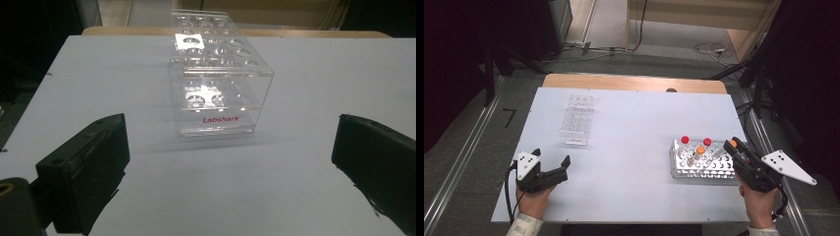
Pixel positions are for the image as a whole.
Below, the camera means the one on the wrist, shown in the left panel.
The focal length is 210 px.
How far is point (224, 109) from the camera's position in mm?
201

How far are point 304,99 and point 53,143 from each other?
29.0 centimetres

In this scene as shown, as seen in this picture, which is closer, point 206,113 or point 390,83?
point 206,113

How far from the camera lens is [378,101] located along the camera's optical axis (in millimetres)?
302

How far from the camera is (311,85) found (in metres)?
0.314

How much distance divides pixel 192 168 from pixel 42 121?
15.6 centimetres

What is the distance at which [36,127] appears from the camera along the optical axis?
20.1 centimetres

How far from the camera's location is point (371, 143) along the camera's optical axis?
0.073 meters

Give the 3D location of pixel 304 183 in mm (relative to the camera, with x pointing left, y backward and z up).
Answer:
(-85, -187, -58)

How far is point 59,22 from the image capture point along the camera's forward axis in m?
1.076

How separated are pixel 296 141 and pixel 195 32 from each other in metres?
0.159

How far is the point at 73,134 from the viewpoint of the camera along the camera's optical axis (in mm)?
200

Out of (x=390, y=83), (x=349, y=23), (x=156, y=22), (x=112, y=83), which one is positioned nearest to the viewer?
(x=112, y=83)

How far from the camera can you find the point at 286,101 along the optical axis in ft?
0.914

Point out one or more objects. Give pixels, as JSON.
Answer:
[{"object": "clear plastic rack", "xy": [216, 74]}]

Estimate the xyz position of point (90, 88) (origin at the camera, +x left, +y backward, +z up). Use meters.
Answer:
(0.140, -0.254, 0.035)

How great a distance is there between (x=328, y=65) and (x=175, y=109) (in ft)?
0.973

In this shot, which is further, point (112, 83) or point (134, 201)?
point (112, 83)
